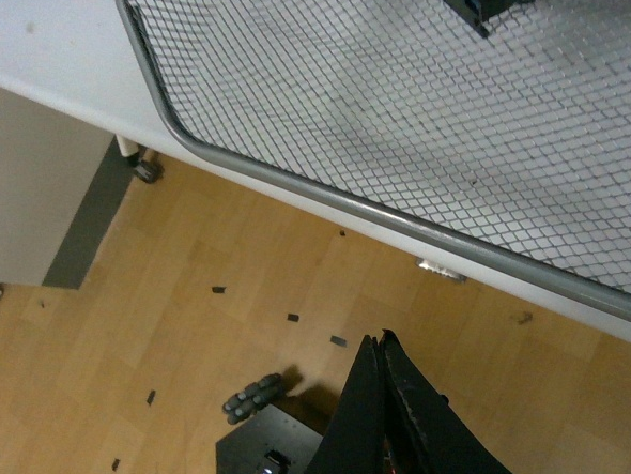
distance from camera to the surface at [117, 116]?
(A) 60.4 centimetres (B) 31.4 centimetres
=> (B)
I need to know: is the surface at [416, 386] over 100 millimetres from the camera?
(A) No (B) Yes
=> (A)
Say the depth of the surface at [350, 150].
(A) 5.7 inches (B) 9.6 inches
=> (B)
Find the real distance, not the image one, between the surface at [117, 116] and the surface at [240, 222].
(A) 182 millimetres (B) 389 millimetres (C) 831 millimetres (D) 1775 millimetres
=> (C)
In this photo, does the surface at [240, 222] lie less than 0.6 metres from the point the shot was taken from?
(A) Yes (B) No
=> (B)
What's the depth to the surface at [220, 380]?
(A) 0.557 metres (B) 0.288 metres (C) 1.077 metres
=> (C)
